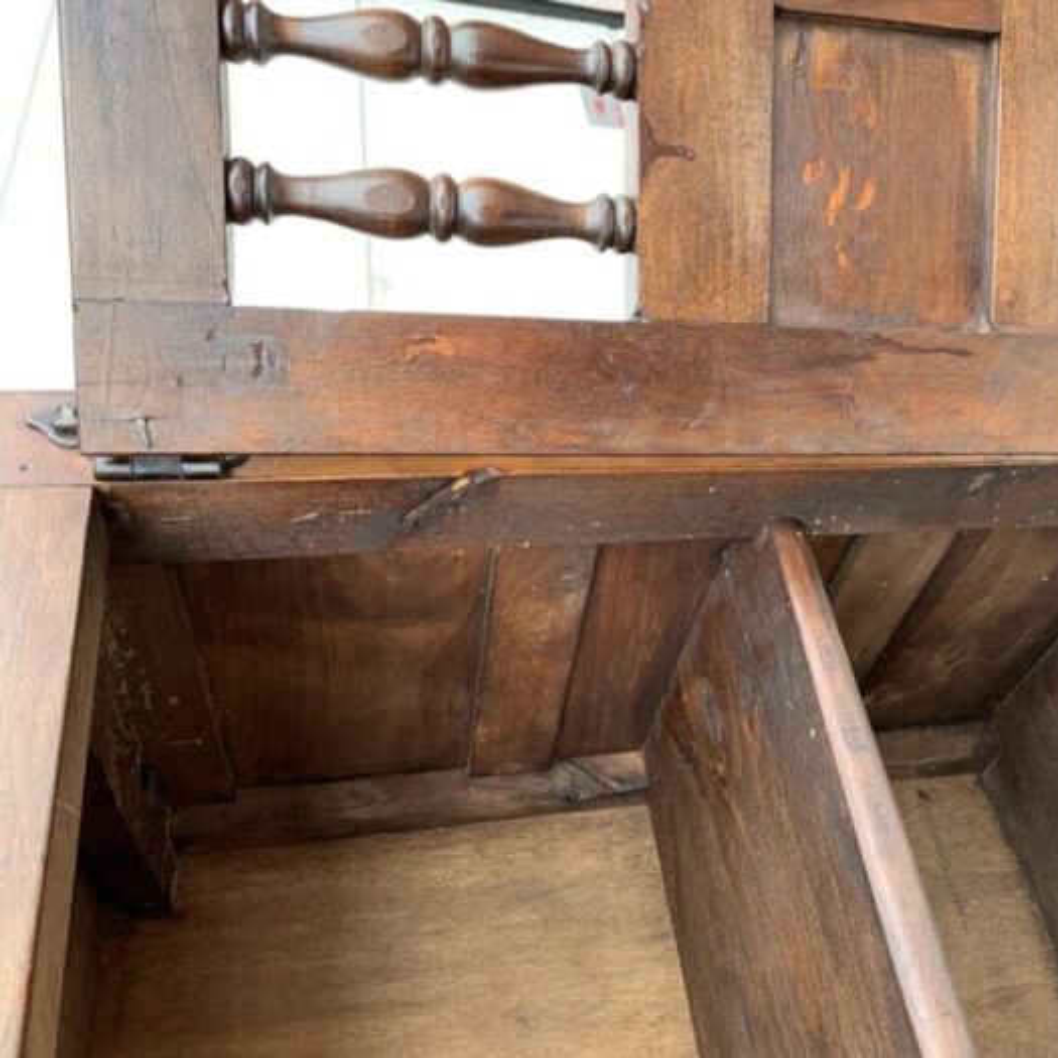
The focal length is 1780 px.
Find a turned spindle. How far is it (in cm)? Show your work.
Location: (424, 206)
Endpoints: (226, 190), (633, 226)
Apparent size = √((633 − 226)² + (226 − 190)²) = 409 px
Actual size ≈ 15.0 cm
Distance from the camera = focal length × actual size ÷ apparent size = 1780 × 15.0 ÷ 409 = 65.3 cm
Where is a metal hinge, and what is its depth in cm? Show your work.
Location: (131, 464)
Endpoints: (25, 420), (222, 476)
Apparent size = √((222 − 25)² + (476 − 420)²) = 205 px
Actual size ≈ 7.5 cm
Distance from the camera = focal length × actual size ÷ apparent size = 1780 × 7.5 ÷ 205 = 65.1 cm
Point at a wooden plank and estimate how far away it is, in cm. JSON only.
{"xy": [692, 393], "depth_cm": 69.0}
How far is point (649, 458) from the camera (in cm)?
69.5
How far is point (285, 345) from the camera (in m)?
0.642
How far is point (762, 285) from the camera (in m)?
0.696
